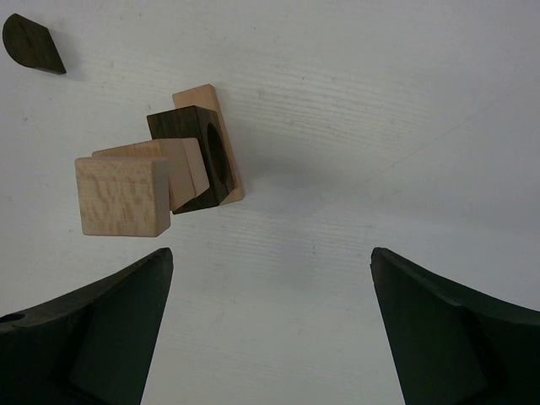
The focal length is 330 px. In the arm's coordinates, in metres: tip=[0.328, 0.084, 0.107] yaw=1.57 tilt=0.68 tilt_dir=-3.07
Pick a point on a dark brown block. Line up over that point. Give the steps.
Dark brown block: at (29, 42)
Going straight down, the gripper lands at: (283, 200)
Offset right in the picture ≈ -0.172 m
Offset up in the picture ≈ 0.112 m
Picture right, in the arm's axes = (cos(yaw), sin(yaw)) = (cos(1.57), sin(1.57)) = (0.001, 1.000)
Picture up, in the arm's axes = (-sin(yaw), cos(yaw)) = (-1.000, 0.001)
Move = offset right · picture right + offset up · picture up = -0.172 · (0.001, 1.000) + 0.112 · (-1.000, 0.001) = (-0.112, -0.172) m
New position = tip + move = (0.328, 0.084) + (-0.112, -0.172) = (0.216, -0.088) m
Distance to move = √((-0.112)² + (-0.172)²) = 0.205 m
Already lined up (within 0.02 m)? 0.205 ≥ 0.02, so no
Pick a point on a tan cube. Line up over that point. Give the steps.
Tan cube: at (122, 190)
Going straight down, the gripper lands at: (283, 200)
Offset right in the picture ≈ -0.053 m
Offset up in the picture ≈ 0.029 m
Picture right, in the arm's axes = (cos(yaw), sin(yaw)) = (cos(1.57), sin(1.57)) = (0.001, 1.000)
Picture up, in the arm's axes = (-sin(yaw), cos(yaw)) = (-1.000, 0.001)
Move = offset right · picture right + offset up · picture up = -0.053 · (0.001, 1.000) + 0.029 · (-1.000, 0.001) = (-0.029, -0.053) m
New position = tip + move = (0.328, 0.084) + (-0.029, -0.053) = (0.299, 0.031) m
Distance to move = √((-0.029)² + (-0.053)²) = 0.060 m
Already lined up (within 0.02 m)? 0.060 ≥ 0.02, so no
